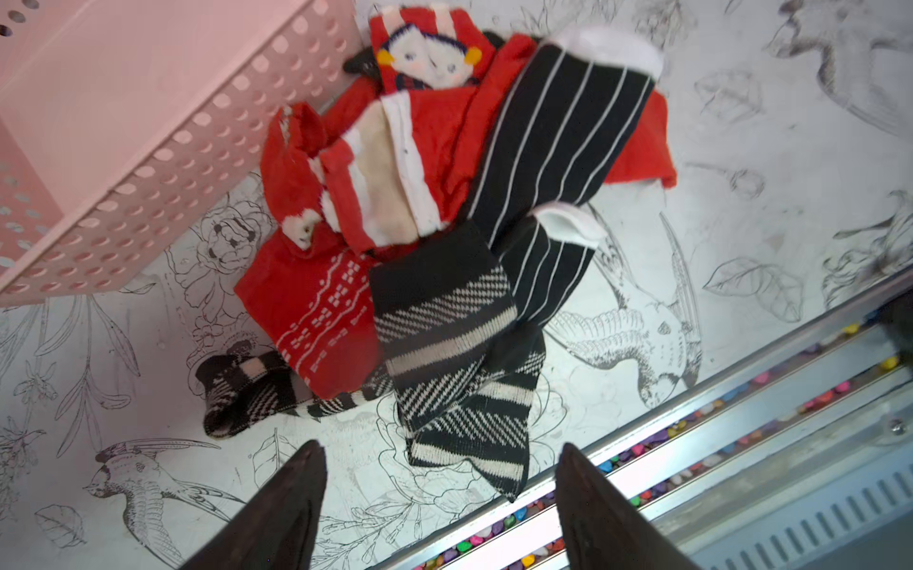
**Scanning the camera image from right to left, does the knitted black-and-white sock at <575, 101> show up earlier than the gripper?**
Yes.

**Taking x to grow rightward, would the offset dx = x_centre - x_object for the pink basket at <144, 91> be negative or positive?**
Positive.

